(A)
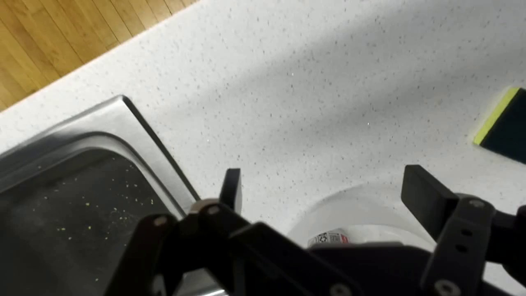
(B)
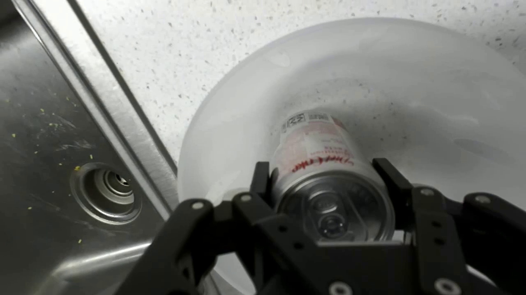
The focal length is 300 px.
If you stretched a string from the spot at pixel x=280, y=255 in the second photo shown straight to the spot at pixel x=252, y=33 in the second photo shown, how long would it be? 17.7 cm
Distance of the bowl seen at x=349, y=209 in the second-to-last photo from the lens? 36.9 cm
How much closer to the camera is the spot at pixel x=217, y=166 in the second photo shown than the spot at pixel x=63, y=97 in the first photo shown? 9.3 cm
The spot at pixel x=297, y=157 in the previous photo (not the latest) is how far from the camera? 36.2 cm
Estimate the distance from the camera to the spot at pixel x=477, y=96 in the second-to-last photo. 32.0 cm
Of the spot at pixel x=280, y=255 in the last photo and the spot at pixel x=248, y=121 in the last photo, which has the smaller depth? the spot at pixel x=280, y=255 in the last photo
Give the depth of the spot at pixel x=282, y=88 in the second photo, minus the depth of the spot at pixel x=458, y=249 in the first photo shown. 13.9 cm
